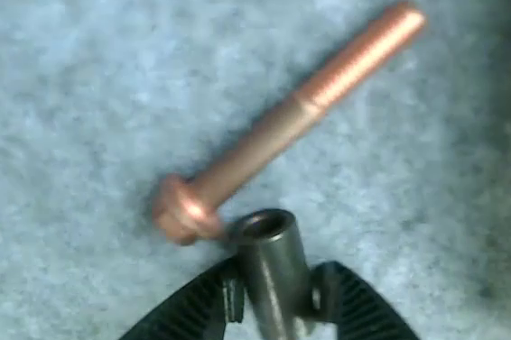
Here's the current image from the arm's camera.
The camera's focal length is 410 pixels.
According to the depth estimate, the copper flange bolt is 10 cm from the camera.
